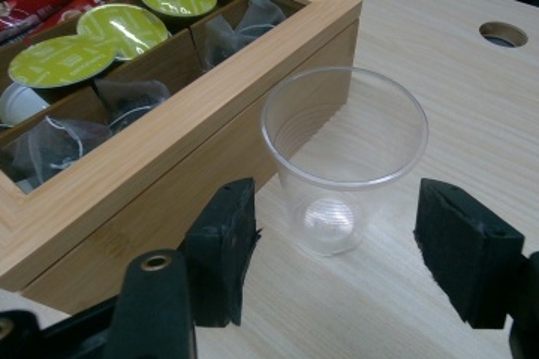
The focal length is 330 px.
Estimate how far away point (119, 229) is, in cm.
13.6
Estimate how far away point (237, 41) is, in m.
0.199
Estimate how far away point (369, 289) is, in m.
0.190
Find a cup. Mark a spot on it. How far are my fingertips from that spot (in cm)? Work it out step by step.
Where the fingertips would meet: pixel (333, 198), depth ≈ 11.2 cm
Cup: pixel (345, 123), depth ≈ 18.3 cm
Ahead = object depth - fingertip depth = 18.3 - 11.2 = 7.1 cm
Right of the fingertips ≈ 1.2 cm
Down from the fingertips ≈ -3.8 cm
Total distance = sqrt(ahead^2 + right^2 + down^2) = sqrt(7.1^2 + 1.2^2 + (-3.8)^2) = 8.1 cm
